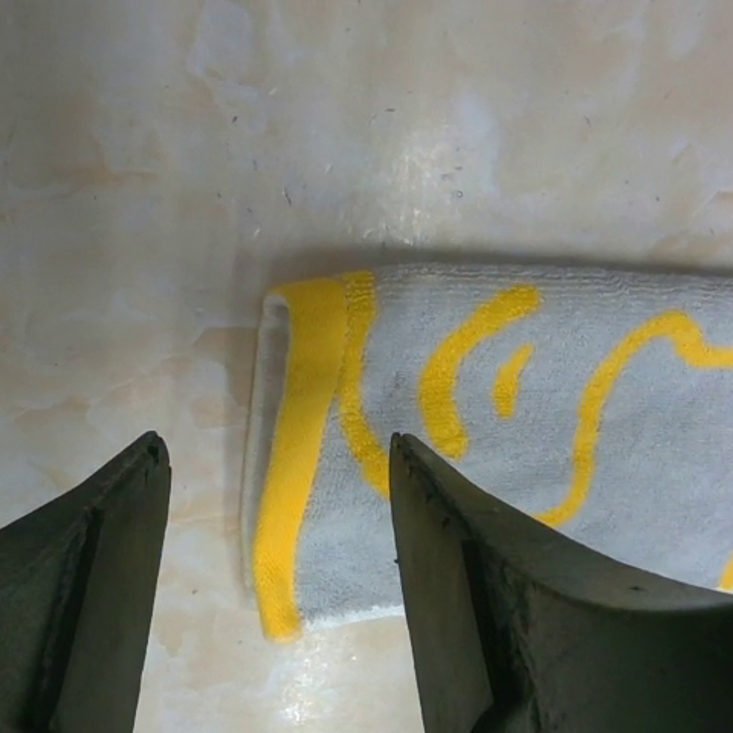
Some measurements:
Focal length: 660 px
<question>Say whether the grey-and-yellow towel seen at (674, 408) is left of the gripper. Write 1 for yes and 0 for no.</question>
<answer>0</answer>
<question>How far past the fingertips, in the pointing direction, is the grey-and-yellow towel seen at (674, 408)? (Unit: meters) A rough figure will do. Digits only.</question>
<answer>0.04</answer>
